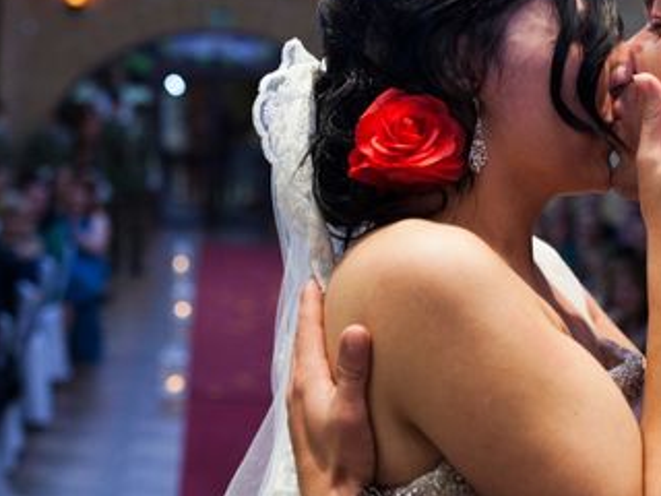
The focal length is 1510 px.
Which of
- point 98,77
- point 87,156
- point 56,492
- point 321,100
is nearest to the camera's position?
point 321,100

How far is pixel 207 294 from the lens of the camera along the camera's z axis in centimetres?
1570

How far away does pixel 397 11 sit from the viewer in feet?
6.02

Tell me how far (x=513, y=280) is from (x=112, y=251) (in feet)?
50.4

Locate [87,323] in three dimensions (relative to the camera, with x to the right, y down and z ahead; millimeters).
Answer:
(-1897, 590, 11900)

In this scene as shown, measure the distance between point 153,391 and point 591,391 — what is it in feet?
30.8

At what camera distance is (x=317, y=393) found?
1.77 m

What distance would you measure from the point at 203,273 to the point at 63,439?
7952 millimetres

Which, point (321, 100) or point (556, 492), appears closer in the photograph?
point (556, 492)

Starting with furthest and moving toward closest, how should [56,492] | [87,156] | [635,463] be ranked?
[87,156] → [56,492] → [635,463]

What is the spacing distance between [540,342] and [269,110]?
0.62 metres

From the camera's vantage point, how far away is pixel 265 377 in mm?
11321

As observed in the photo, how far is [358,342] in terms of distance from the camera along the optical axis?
5.58 ft

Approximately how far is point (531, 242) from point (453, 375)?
421 millimetres

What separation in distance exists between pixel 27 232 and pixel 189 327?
4981mm

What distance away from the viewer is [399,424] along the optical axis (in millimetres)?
1750

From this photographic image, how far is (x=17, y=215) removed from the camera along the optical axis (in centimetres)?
875

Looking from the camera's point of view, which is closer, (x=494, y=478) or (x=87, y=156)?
(x=494, y=478)

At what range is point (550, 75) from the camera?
1813 millimetres

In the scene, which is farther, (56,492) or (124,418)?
(124,418)

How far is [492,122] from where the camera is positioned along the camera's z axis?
1.85m

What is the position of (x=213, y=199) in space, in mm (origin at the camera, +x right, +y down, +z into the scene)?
(-1640, -682, 21381)

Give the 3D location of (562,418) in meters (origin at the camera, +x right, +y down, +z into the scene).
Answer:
(0.25, 0.18, 1.63)
